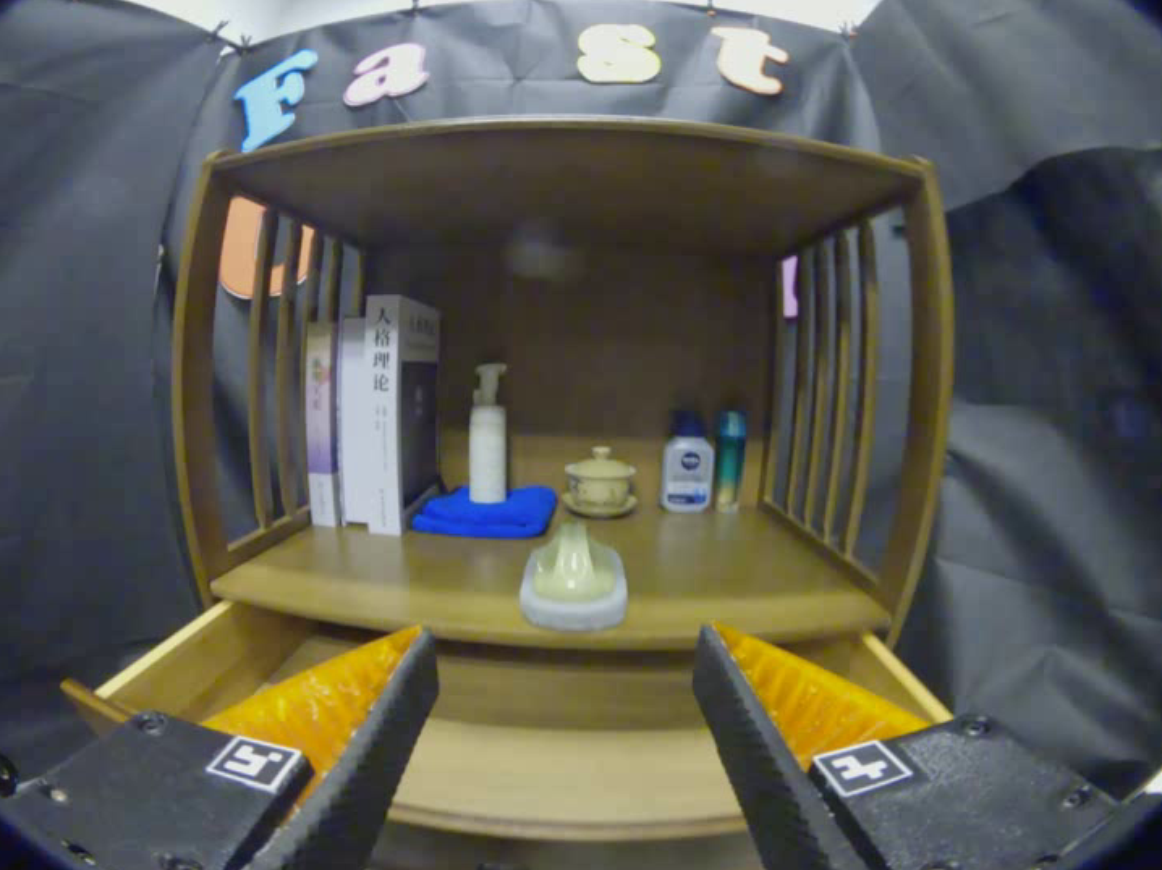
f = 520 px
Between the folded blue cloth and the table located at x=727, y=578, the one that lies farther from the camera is the folded blue cloth.
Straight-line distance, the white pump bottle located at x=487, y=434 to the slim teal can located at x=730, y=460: 11.7 inches.
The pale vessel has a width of 2.8 inches.
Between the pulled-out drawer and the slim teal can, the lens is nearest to the pulled-out drawer.
